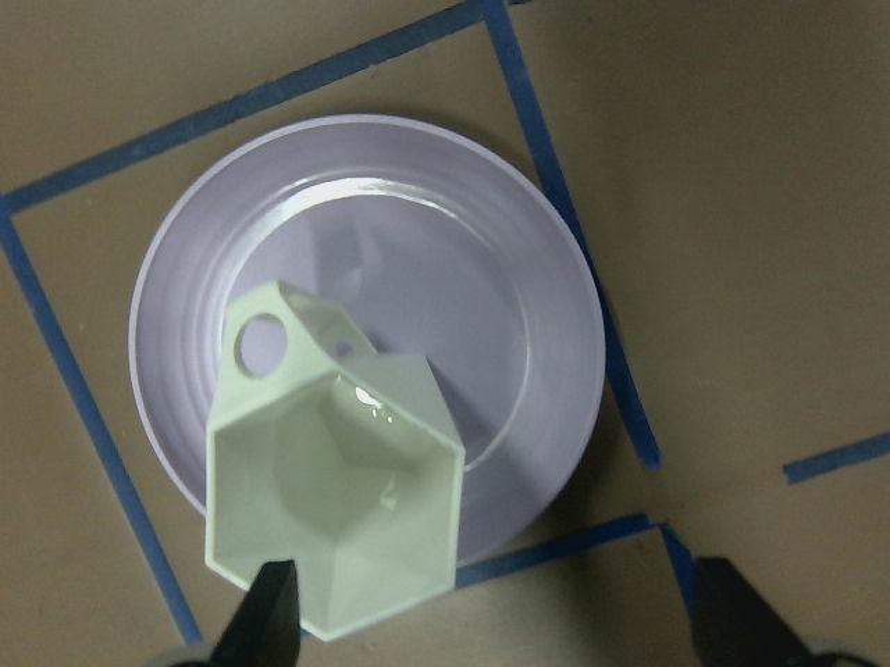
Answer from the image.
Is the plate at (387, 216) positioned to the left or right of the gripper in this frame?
left
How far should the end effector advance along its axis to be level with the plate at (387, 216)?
0.13 meters
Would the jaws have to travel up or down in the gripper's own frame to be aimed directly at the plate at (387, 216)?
up
